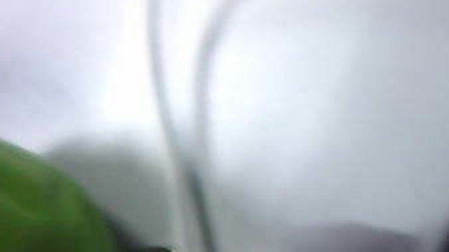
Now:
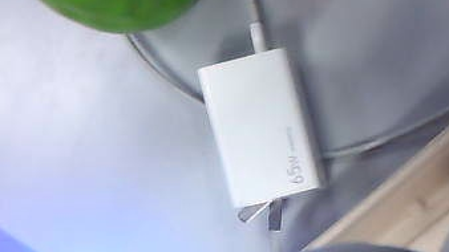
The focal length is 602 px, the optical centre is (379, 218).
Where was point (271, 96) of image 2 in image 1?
out of view
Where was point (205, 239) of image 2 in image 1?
out of view
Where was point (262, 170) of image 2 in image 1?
out of view
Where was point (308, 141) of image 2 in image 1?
out of view
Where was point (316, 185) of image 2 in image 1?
out of view
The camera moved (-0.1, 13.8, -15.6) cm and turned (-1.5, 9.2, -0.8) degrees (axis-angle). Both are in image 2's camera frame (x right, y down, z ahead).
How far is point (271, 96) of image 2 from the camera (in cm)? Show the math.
Match in image 1: out of view, so can't triangulate
Estimated depth ≈ 27.7 cm
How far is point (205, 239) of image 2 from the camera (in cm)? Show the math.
Match in image 1: out of view, so can't triangulate
Estimated depth ≈ 32.4 cm
